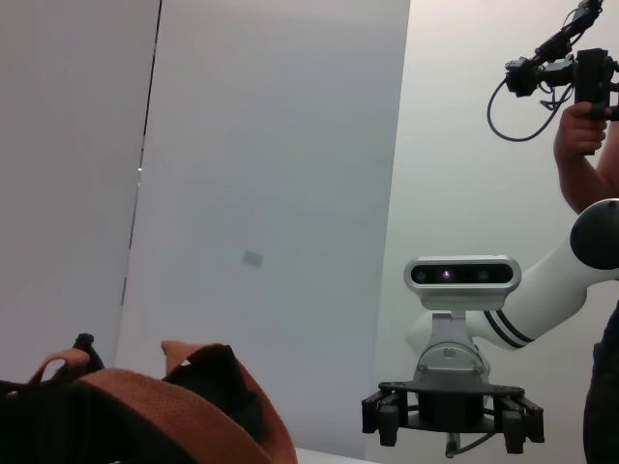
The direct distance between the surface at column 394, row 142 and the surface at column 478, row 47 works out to 0.356 m.
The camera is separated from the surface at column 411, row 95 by 1.179 m.
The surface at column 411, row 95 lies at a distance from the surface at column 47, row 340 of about 0.795 m.
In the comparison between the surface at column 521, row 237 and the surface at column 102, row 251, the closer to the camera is the surface at column 102, row 251.
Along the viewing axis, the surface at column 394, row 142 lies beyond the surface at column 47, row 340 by 0.125 m.
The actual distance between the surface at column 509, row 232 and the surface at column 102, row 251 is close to 0.729 m.
